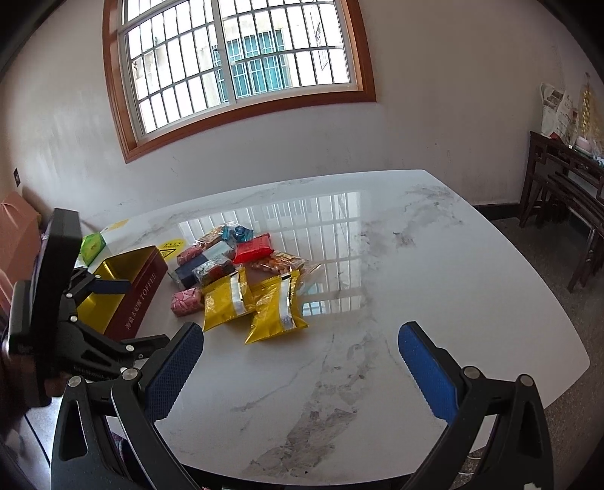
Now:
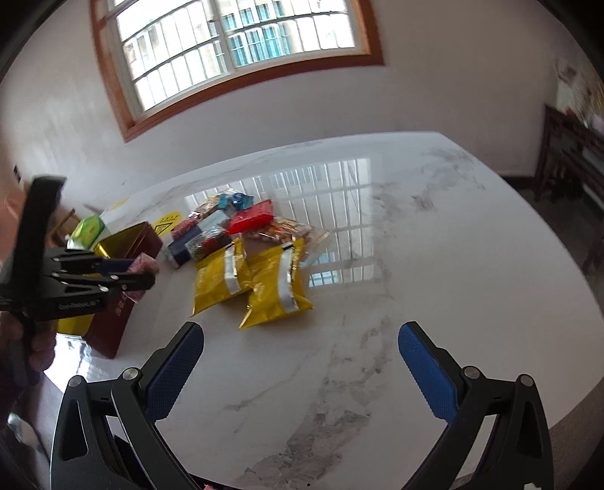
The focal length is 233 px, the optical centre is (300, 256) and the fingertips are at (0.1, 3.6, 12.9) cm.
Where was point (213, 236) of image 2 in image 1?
[218, 265]
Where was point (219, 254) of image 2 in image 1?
[225, 281]
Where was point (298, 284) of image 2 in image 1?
[295, 307]
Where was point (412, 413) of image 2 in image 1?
[390, 408]
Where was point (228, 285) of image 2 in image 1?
[235, 307]
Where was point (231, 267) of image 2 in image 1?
[237, 292]
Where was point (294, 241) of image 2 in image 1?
[291, 272]
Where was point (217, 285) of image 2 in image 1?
[225, 307]
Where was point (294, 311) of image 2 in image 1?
[292, 329]
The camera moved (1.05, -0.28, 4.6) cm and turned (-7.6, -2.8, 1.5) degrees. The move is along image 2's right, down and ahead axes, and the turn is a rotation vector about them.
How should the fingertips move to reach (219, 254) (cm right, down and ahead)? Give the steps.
Same point in image 1: (225, 281)
Lens distortion: small
Corrected for the turn = (225, 281) rotated by (7.6, 2.8, -1.5) degrees = (238, 252)
Disparity in x = 238 − 219 = 19 px
Pixels from centre = 238 − 300 = -62 px
Depth = (focal length × move right − pixels from centre × move ahead) / disparity = (233 × 1.05 − (-62) × 4.6) / 19 = (244.65 − (-285.2)) / 19 = 529.85 / 19 = 27.9 cm
Right of the camera ≈ -10.1 cm
Down from the camera ≈ -0.2 cm
From the fingertips = (right, down, depth) − fingertips = (-10.1, -0.2, 27.9) − (0.1, 3.6, 12.9) = (-10.2, -3.8, 15.0) cm
Is that point where the fingertips would close? no
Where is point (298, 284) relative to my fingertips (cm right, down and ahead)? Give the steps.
Same point in image 1: (295, 307)
Lens distortion: small
Corrected for the turn = (295, 307) rotated by (7.6, 2.8, -1.5) degrees = (307, 275)
Disparity in x = 307 − 298 = 9 px, too small to triangulate
Estimated depth ≈ 20.7 cm
Right of the camera = (x − centre x) × depth / focal length = (298 − 300) × 20.7 / 233 = -0.2 cm
Down from the camera = (y − centre y) × depth / focal length = (284 − 256) × 20.7 / 233 = 2.5 cm
From the fingertips = (right, down, depth) − fingertips = (-0.2, 2.5, 20.7) − (0.1, 3.6, 12.9) = (-0.3, -1.1, 7.8) cm
Is that point where the fingertips would close? no
